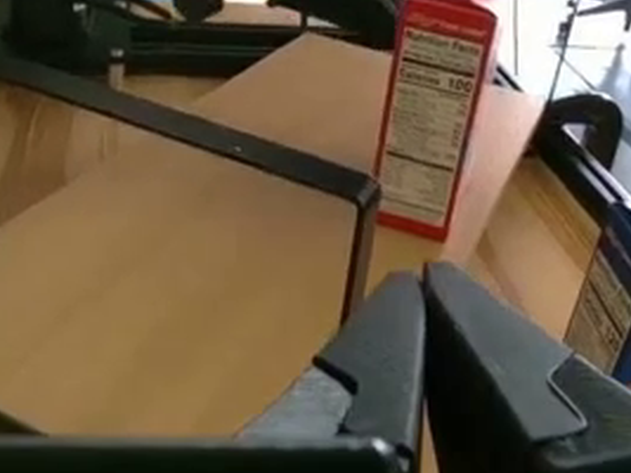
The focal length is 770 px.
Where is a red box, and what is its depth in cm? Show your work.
Location: (445, 31)
Edges: (389, 91), (478, 106)
Size in the image = √((478 − 389)² + (106 − 91)²) = 90 px
Physical size ≈ 4.1 cm
Distance from the camera = focal length × physical size ÷ size in the image = 770 × 4.1 ÷ 90 = 35.1 cm
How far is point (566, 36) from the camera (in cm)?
324.5
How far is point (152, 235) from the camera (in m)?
0.362
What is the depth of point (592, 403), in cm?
6.5
